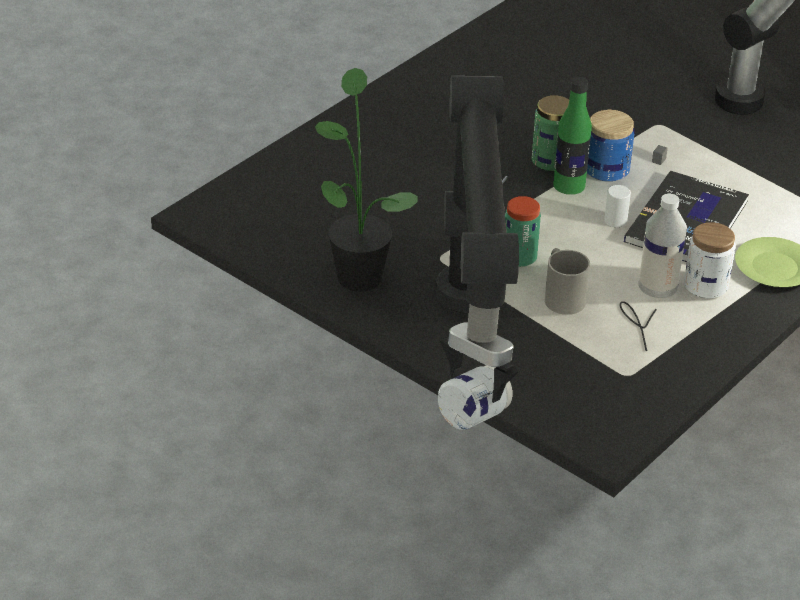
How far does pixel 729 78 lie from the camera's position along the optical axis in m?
3.76

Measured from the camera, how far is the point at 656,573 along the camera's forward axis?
392.0 centimetres

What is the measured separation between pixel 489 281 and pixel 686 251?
2.268ft

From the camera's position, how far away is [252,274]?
3.34m

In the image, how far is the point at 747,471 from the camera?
4.16 metres

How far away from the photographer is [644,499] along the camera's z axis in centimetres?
408.5

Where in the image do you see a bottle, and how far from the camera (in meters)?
(663, 250), 3.247 meters

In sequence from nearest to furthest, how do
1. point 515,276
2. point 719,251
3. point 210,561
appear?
point 515,276 → point 719,251 → point 210,561

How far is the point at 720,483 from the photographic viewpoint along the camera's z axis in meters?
4.13

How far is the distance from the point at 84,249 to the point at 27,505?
0.89 m

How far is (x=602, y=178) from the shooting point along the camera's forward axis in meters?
3.57

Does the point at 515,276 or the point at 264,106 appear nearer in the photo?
the point at 515,276

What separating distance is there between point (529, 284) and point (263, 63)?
2.25 metres

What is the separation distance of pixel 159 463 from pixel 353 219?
3.493ft

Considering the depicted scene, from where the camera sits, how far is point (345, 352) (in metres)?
4.43

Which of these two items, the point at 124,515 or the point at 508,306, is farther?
the point at 124,515

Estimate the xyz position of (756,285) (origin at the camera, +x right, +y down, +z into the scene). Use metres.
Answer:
(0.629, -0.026, 3.347)

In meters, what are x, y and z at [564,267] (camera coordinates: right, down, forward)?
(0.286, -0.056, 3.294)
